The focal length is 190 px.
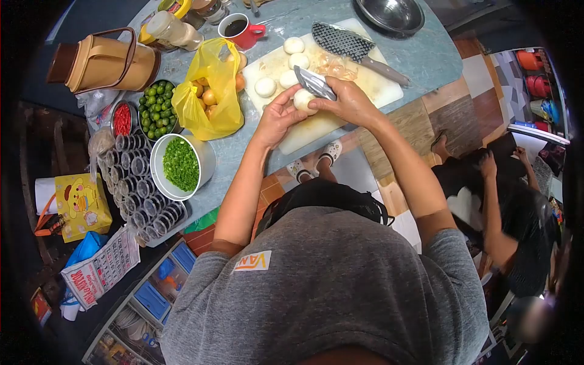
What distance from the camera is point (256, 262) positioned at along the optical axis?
196 mm

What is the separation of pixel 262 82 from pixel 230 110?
97mm

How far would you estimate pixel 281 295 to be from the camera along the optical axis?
0.159 metres

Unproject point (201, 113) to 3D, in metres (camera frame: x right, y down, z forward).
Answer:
(-0.154, -0.123, 0.270)

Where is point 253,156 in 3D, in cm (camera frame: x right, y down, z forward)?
(-7.3, -5.6, 33.6)

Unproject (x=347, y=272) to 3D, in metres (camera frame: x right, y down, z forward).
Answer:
(0.056, 0.087, 0.171)

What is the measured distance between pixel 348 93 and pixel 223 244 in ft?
1.088

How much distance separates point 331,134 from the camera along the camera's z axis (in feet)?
1.414

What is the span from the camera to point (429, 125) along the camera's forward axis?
106.1 cm

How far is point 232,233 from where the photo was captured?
32.0cm

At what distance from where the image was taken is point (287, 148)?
0.439 meters

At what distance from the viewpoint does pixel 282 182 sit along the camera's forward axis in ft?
4.278

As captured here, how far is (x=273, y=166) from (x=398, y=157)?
0.303 metres

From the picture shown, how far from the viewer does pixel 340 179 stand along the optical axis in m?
1.312

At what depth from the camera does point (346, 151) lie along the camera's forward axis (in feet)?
3.948

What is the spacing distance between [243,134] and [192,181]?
178mm
